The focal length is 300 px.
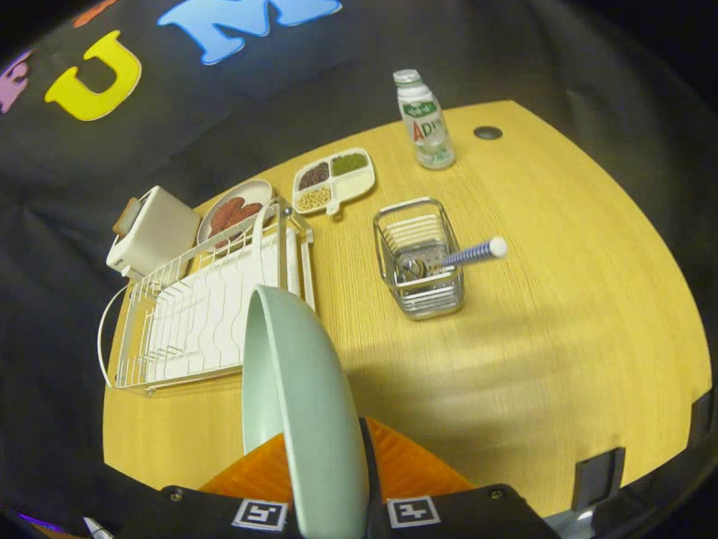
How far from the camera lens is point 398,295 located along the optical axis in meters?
0.31

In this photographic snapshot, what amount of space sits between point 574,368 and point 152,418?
2.185 feet

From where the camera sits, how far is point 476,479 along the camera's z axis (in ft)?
0.65

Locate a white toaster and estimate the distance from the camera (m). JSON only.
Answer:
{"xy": [154, 231], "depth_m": 0.498}

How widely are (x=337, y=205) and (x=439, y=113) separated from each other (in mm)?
232

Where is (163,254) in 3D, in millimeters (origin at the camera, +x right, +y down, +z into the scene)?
(-385, -46, 506)

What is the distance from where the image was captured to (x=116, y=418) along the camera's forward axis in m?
0.44

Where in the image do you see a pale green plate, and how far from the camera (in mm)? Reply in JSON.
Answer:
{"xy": [305, 414], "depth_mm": 79}

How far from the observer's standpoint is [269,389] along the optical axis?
0.21 m

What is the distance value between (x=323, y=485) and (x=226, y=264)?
0.51m

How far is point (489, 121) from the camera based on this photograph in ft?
1.59

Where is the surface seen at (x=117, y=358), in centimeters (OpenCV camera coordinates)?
(-61.9, 23.8, 55.0)

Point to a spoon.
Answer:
(455,257)

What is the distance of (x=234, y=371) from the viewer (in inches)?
14.19

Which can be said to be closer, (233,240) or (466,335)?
(466,335)

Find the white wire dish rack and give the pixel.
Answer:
[186,317]

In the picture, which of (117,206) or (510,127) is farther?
(117,206)

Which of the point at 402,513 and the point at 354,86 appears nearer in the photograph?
the point at 402,513

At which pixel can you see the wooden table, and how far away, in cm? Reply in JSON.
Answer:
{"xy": [570, 330], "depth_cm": 24.7}

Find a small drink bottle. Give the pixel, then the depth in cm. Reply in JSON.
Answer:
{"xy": [424, 121], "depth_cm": 36.5}

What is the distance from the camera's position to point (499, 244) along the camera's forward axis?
174 mm

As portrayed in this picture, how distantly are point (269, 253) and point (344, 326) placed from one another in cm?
20.1

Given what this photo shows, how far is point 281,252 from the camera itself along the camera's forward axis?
1.206ft
